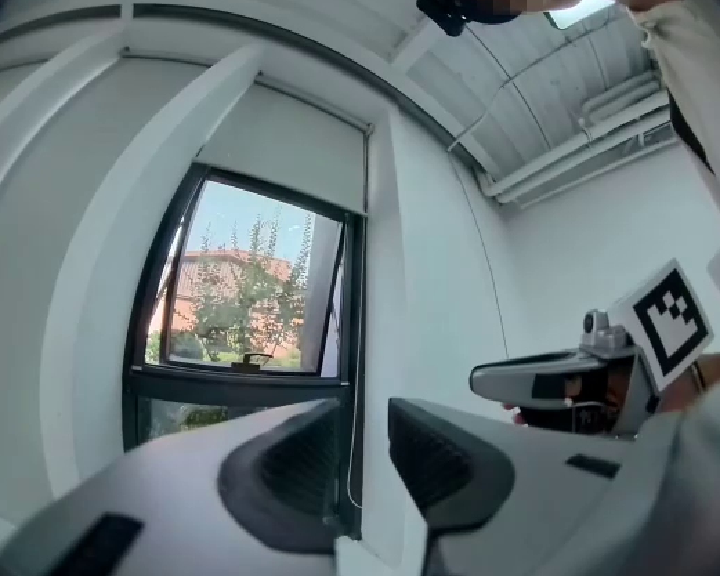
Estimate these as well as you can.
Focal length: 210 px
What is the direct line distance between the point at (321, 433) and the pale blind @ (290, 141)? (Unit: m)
1.08
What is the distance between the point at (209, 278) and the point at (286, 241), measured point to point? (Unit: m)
0.36
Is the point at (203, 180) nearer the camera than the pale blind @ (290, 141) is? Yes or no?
Yes.
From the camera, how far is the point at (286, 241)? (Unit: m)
0.90
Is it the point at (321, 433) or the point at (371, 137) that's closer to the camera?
point at (321, 433)
